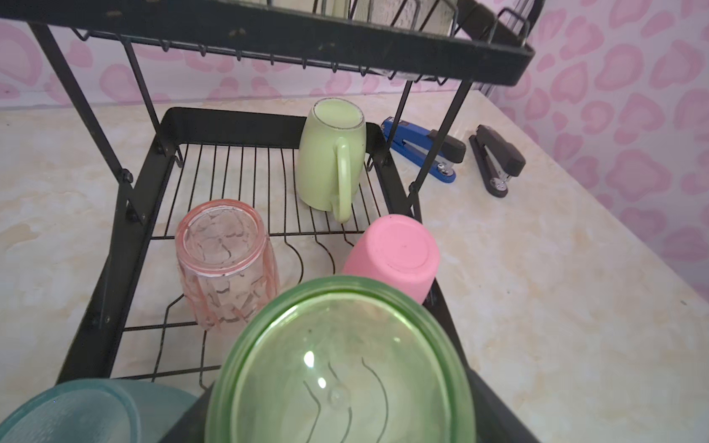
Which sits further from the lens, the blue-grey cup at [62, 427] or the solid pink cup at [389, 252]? the solid pink cup
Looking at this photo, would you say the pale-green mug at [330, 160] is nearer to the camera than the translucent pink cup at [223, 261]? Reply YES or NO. NO
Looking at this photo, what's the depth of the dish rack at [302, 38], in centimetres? approximately 12.9 centimetres
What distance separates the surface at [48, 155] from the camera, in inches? approximately 13.8 inches
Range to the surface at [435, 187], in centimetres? approximately 47.0 centimetres
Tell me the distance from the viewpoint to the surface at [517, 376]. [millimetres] approximately 308 millimetres
